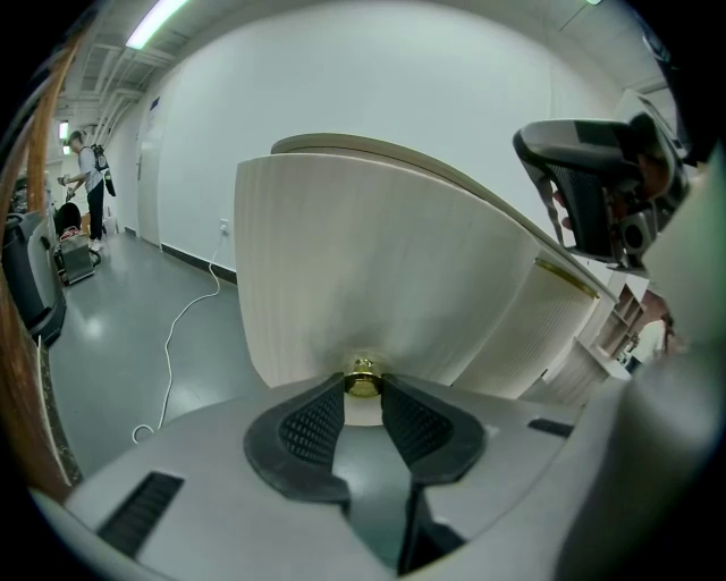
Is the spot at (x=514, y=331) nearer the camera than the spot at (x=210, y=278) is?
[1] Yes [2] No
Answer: [1]
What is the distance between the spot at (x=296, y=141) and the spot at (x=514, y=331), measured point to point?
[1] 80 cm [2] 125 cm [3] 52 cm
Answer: [1]
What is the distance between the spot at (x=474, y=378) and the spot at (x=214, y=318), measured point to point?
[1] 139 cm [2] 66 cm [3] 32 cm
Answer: [1]
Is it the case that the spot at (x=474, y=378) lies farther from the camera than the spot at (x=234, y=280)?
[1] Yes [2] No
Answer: [2]
